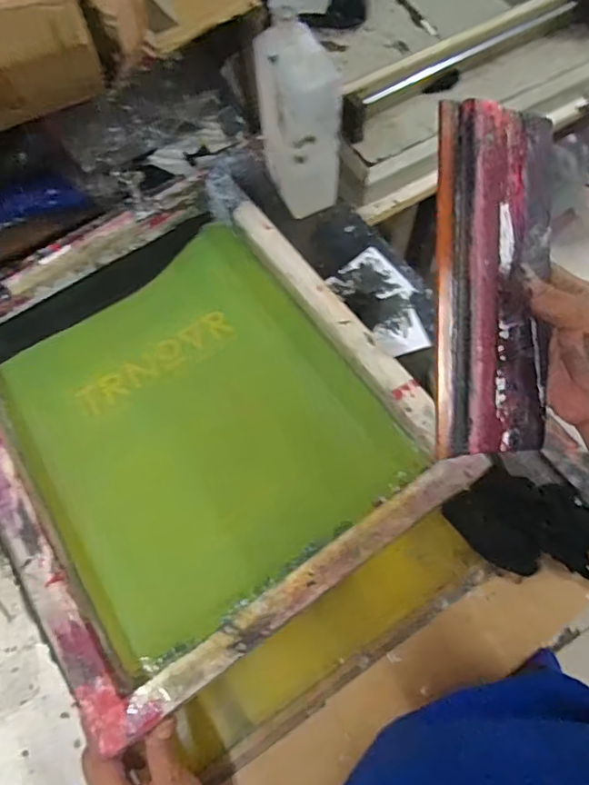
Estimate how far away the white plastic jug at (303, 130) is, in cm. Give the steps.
Edge pixels: (291, 16), (311, 215)
Physical size: about 23.7 cm
Size in pixels = sqrt((311 - 291)^2 + (215 - 16)^2) = 200 px
Focal length: about 530 px
Depth = focal length * physical size / size in pixels = 530 * 23.7 / 200 = 62.8 cm
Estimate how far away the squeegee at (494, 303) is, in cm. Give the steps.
Edge pixels: (494, 101), (489, 454)
Physical size: about 24.9 cm
Size in pixels = sqrt((494 - 489)^2 + (454 - 101)^2) = 353 px
Depth = focal length * physical size / size in pixels = 530 * 24.9 / 353 = 37.4 cm
